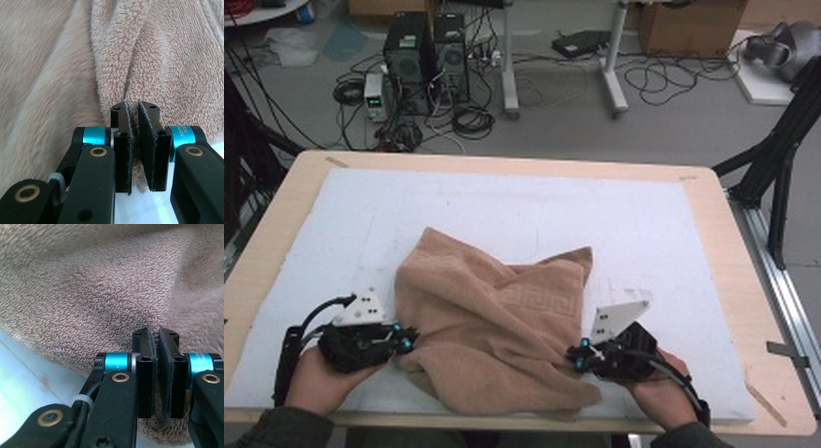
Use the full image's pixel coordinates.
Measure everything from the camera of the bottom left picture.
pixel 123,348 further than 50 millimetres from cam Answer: Yes.
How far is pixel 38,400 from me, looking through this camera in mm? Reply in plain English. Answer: Along the camera's viewing axis, pixel 38,400 is 132 millimetres out.
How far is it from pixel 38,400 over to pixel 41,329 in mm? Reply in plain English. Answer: The actual distance between pixel 38,400 and pixel 41,329 is close to 47 millimetres.
